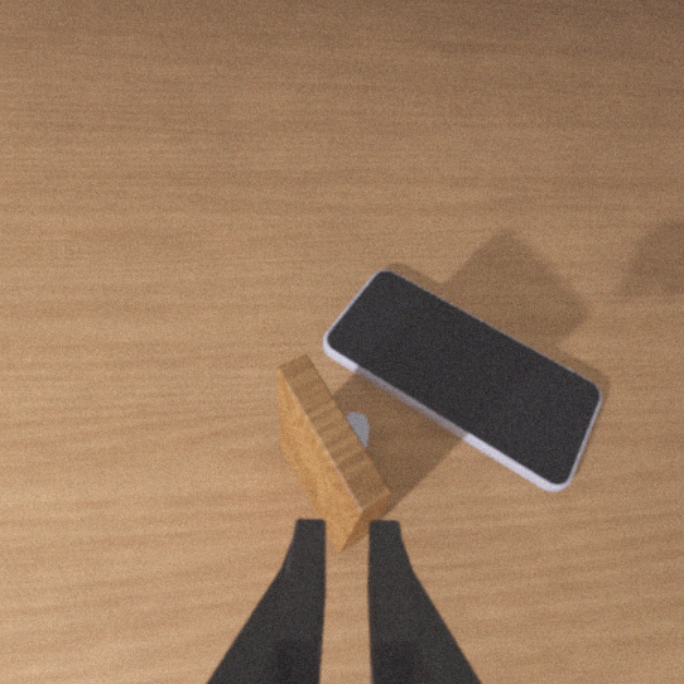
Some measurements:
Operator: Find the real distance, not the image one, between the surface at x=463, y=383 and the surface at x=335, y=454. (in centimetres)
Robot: 13.7
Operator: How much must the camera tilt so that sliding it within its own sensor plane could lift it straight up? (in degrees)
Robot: 59
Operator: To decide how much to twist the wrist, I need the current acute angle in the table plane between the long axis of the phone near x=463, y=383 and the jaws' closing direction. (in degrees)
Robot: 32
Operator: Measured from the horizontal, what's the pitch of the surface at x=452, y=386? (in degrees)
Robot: 0
